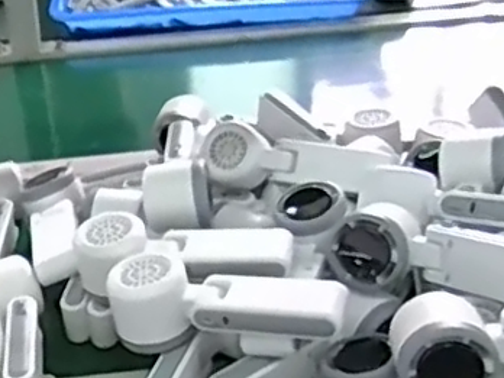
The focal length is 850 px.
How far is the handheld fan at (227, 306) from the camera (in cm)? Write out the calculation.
Opposite edges: (109, 308), (347, 288)
Physical size ≈ 17.1 cm
Size in the image = √((347 - 109)² + (308 - 288)²) = 239 px
Distance from the camera = focal length × physical size / size in the image = 850 × 17.1 / 239 = 60.8 cm
